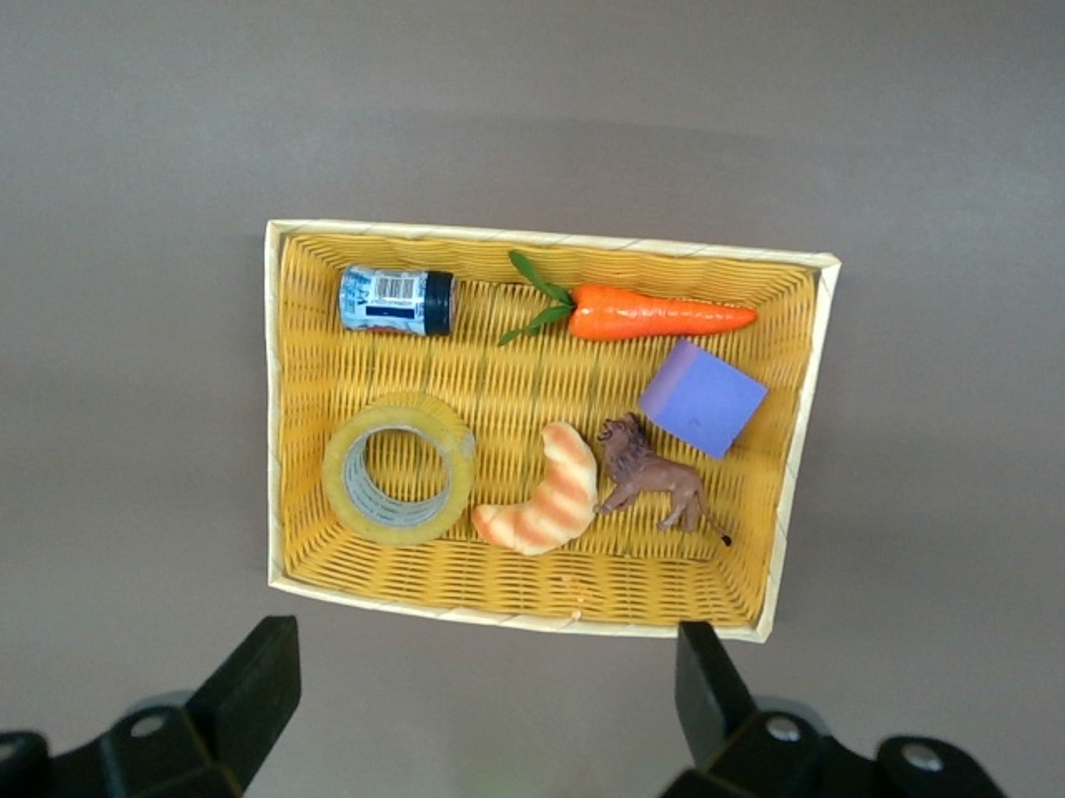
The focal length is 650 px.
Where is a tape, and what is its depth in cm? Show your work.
Pixel: (393, 522)
Endpoints: (323, 468), (473, 468)
Size in the image = 473 - 323 = 150 px
Real size ≈ 11.1 cm
Distance = focal length * real size / size in the image = 650 * 11.1 / 150 = 48.1 cm
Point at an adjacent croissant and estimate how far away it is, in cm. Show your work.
Pixel: (559, 511)
Endpoints: (507, 545), (589, 449)
Size in the image = sqrt((589 - 507)^2 + (545 - 449)^2) = 126 px
Real size ≈ 10.0 cm
Distance = focal length * real size / size in the image = 650 * 10.0 / 126 = 51.6 cm
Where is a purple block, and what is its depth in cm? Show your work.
Pixel: (701, 399)
Endpoints: (659, 371), (742, 426)
Size in the image = sqrt((742 - 659)^2 + (426 - 371)^2) = 100 px
Real size ≈ 7.2 cm
Distance = focal length * real size / size in the image = 650 * 7.2 / 100 = 46.8 cm
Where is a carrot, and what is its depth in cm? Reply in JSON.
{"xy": [601, 311], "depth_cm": 46.7}
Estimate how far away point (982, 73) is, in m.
0.459
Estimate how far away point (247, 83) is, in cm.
47.4
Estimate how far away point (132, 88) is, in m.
0.477
